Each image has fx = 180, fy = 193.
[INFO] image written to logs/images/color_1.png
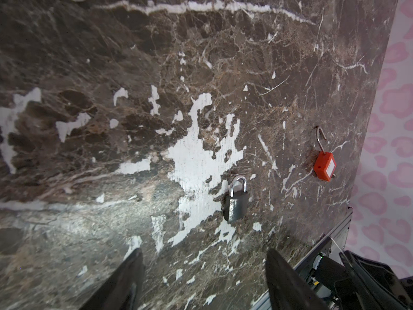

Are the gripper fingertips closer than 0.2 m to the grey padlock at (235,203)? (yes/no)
yes
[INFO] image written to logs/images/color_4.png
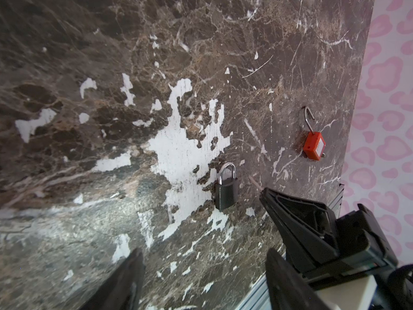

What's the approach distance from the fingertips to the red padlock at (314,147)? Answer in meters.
0.242 m
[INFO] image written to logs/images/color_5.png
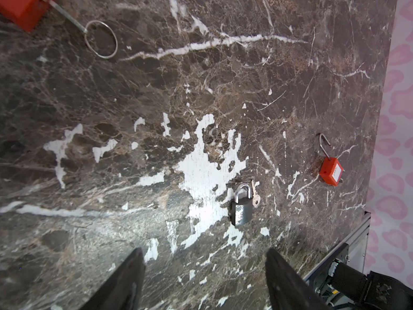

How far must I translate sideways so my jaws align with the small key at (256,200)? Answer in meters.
right 0.078 m
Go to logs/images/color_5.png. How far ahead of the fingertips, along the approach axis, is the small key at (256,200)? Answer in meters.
0.140 m
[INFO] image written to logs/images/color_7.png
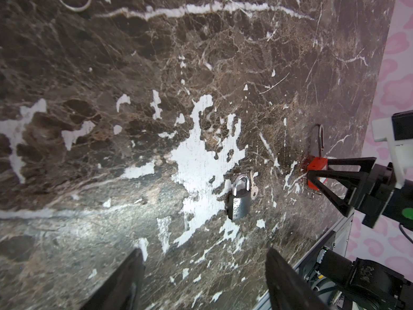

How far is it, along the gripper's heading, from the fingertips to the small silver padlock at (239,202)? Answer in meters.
0.102 m
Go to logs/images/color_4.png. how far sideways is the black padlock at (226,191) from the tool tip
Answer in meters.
right 0.029 m
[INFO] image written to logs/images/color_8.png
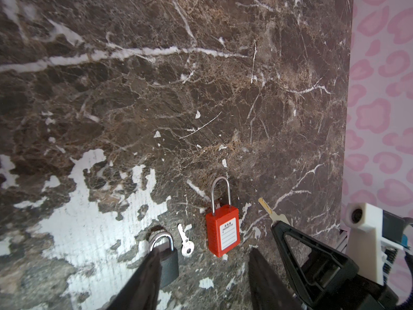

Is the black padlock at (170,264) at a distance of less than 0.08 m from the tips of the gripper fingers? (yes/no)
no
